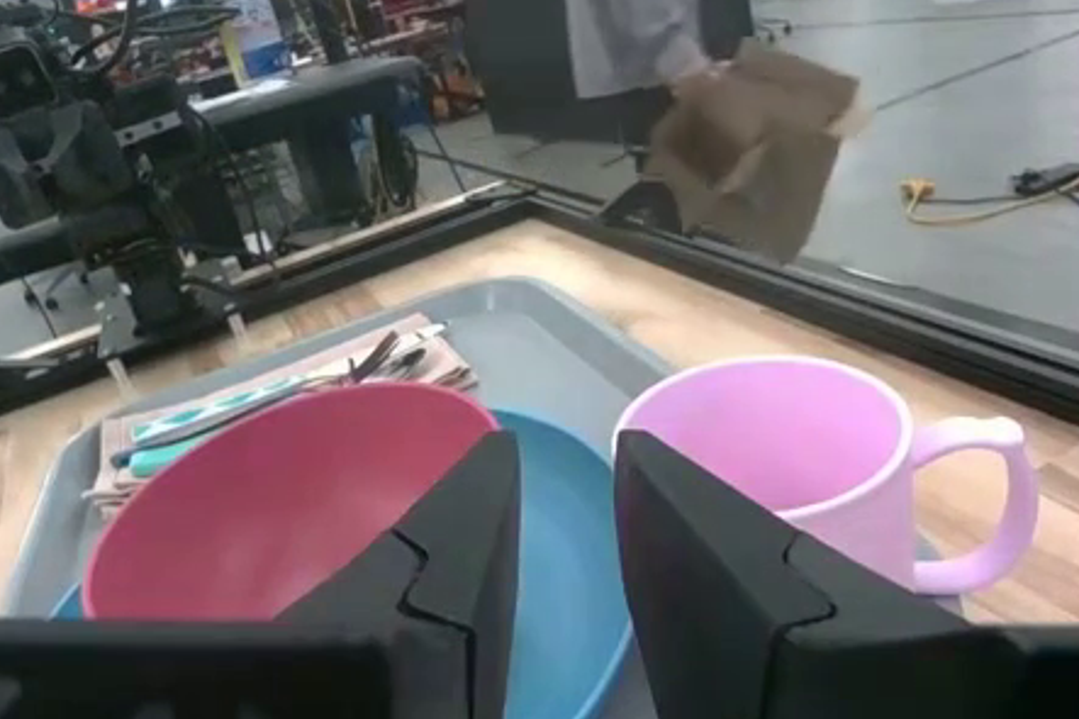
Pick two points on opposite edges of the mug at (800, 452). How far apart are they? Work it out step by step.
True size: about 12.5 cm
Opposite edges: (639, 399), (1032, 528)
Size in pixels = sqrt((1032 - 639)^2 + (528 - 399)^2) = 414 px
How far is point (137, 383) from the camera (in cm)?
64.9
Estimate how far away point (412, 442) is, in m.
0.340
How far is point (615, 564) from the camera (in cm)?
30.7
